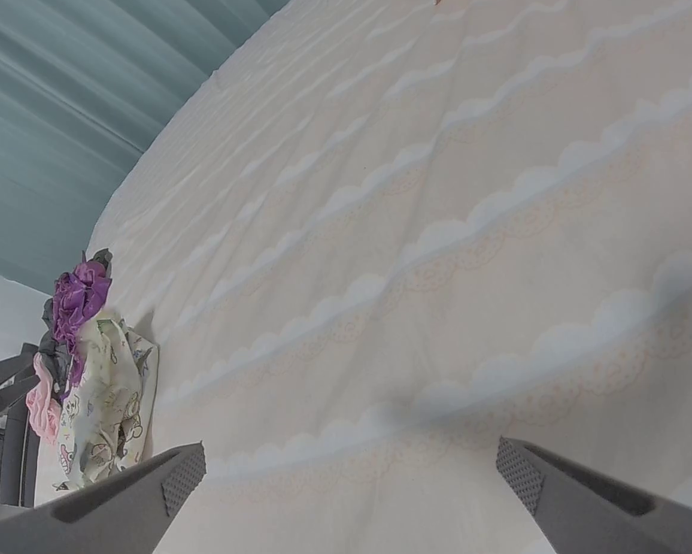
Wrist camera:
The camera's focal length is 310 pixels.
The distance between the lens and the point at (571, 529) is 4.6 cm.
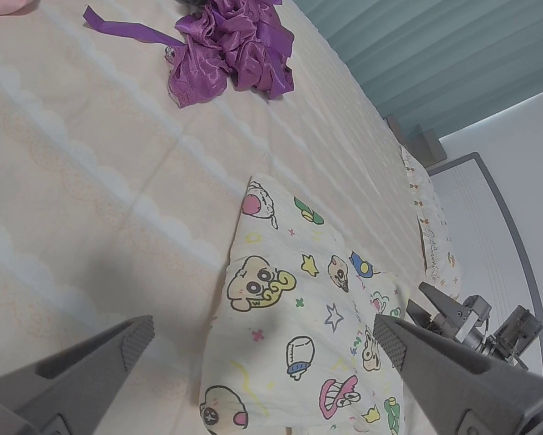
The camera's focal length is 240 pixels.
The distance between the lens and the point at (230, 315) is 14.6 cm.
